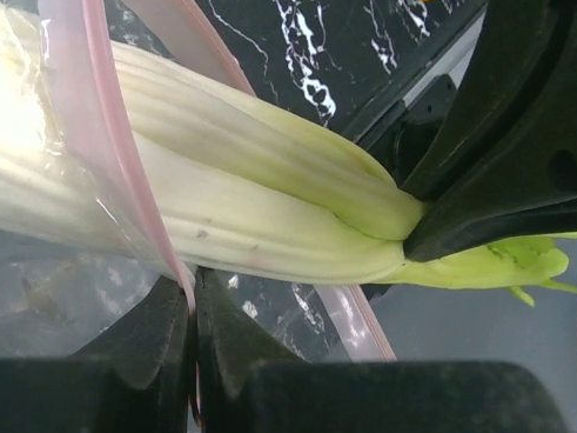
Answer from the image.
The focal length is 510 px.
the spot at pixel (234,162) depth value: 5.2 in
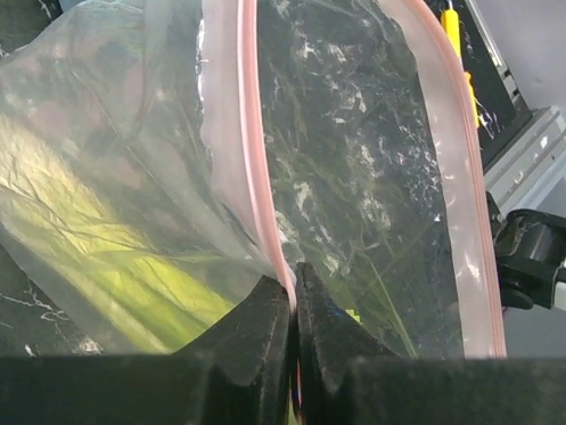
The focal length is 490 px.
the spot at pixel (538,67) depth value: 25.6 in
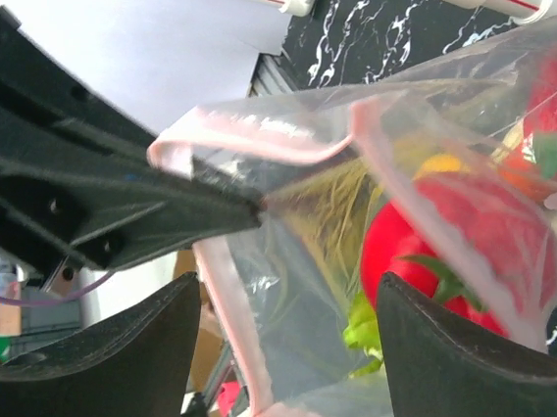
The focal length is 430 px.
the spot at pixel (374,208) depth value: 7.8 in
